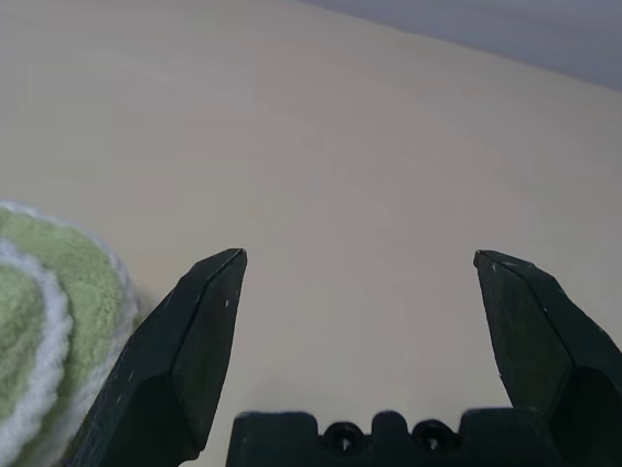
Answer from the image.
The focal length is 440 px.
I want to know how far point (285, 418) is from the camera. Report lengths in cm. 6.4
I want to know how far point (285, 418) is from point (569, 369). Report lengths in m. 0.053
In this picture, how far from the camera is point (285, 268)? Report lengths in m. 0.270
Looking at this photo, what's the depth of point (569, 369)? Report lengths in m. 0.079
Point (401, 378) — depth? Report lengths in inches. 8.9
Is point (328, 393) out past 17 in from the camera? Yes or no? no
